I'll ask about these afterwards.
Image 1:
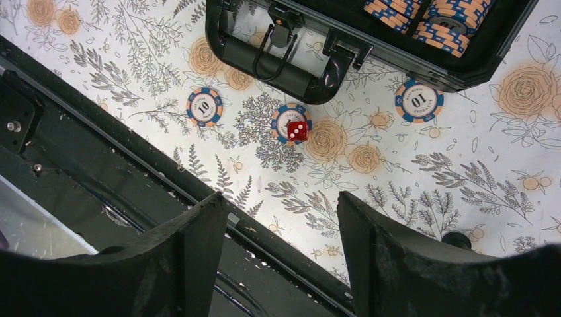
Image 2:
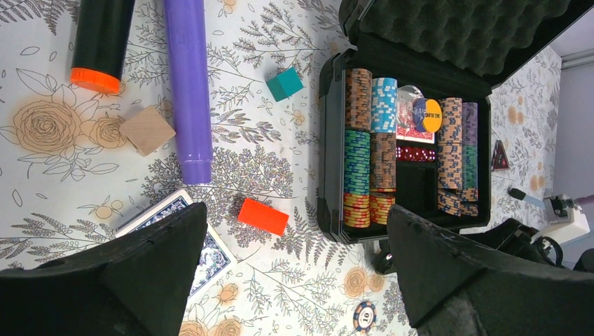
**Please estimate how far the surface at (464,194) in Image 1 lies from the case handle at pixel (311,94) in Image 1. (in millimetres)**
164 millimetres.

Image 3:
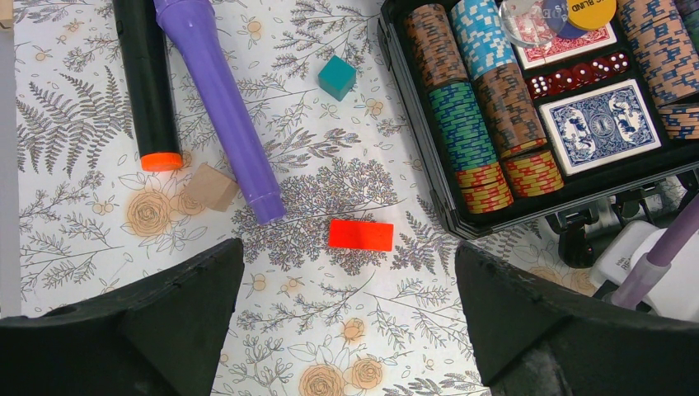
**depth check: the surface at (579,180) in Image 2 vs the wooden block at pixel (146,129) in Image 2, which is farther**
The surface at (579,180) in Image 2.

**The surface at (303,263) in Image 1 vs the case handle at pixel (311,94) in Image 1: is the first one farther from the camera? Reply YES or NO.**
YES.

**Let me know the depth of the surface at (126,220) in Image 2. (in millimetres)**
256 millimetres.

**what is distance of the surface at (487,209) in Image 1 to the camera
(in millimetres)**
252 millimetres.

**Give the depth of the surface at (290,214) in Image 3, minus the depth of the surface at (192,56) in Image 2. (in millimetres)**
68 millimetres.

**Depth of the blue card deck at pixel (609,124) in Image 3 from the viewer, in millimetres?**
310 millimetres.

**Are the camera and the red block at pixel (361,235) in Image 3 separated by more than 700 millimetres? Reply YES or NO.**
NO.

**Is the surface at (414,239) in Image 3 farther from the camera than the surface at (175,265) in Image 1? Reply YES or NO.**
YES.

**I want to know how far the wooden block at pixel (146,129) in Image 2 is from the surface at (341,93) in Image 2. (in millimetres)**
192 millimetres.

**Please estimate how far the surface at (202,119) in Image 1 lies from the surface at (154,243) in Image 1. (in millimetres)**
231 millimetres.

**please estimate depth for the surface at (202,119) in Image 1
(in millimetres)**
296 millimetres.

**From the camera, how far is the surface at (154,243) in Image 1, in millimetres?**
80 millimetres.

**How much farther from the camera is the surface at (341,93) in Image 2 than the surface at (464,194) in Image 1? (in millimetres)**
66 millimetres.

